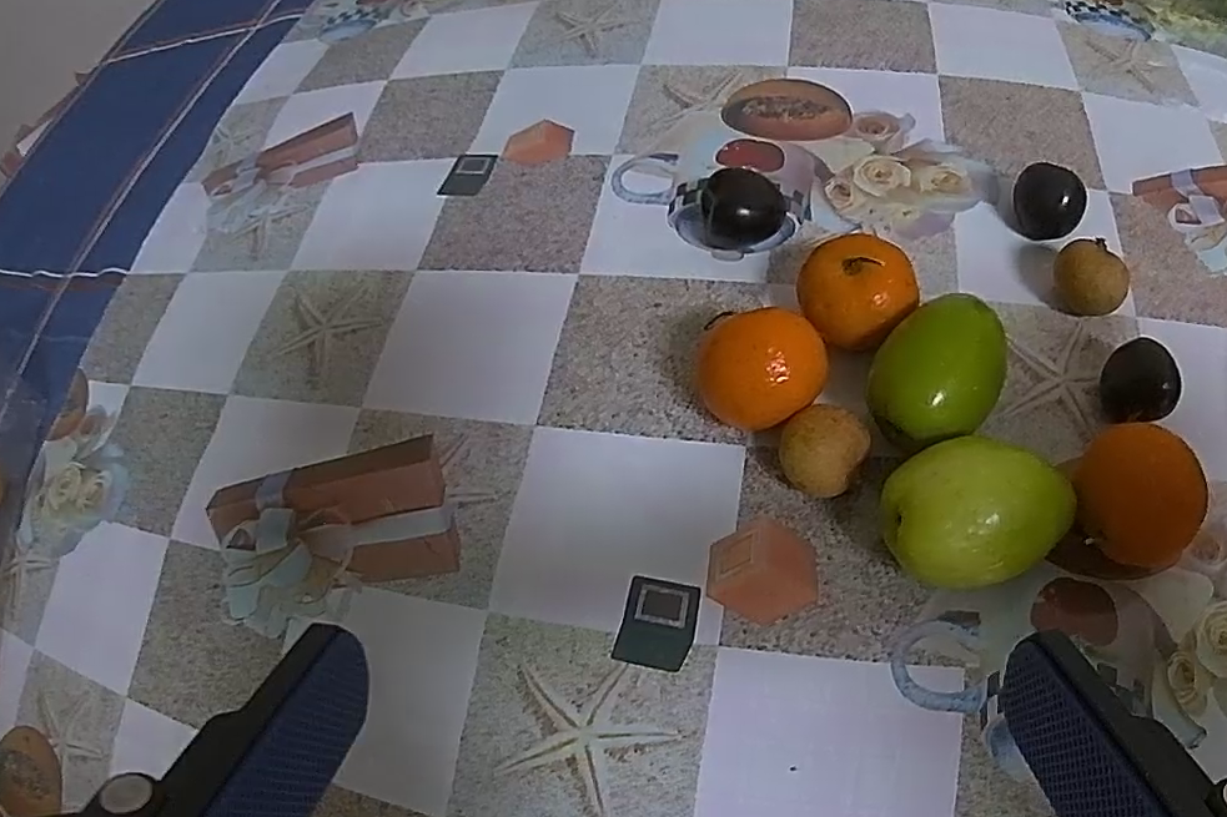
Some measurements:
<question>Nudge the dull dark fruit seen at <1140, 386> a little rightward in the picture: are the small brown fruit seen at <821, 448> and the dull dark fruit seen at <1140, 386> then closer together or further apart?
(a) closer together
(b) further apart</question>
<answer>b</answer>
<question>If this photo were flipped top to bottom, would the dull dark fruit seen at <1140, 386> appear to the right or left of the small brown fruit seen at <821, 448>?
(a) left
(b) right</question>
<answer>b</answer>
